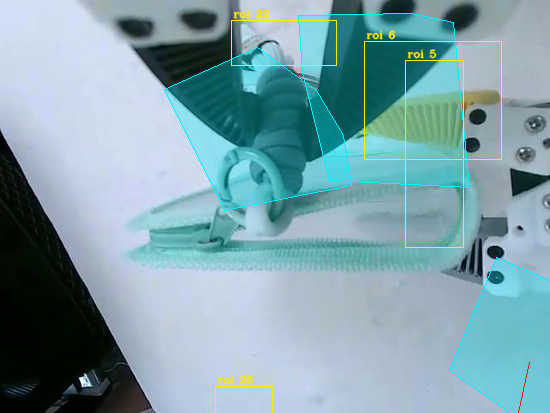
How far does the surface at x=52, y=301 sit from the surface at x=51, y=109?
about 0.311 meters
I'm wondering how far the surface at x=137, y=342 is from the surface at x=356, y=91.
about 0.429 meters
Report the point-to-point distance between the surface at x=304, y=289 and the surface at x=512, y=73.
about 0.235 meters
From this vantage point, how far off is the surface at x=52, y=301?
about 0.579 meters
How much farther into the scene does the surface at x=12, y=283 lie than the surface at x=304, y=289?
about 0.172 meters
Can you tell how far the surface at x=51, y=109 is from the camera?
about 0.408 meters
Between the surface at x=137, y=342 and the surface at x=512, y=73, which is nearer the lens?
the surface at x=512, y=73
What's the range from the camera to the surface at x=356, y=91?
about 0.100 meters
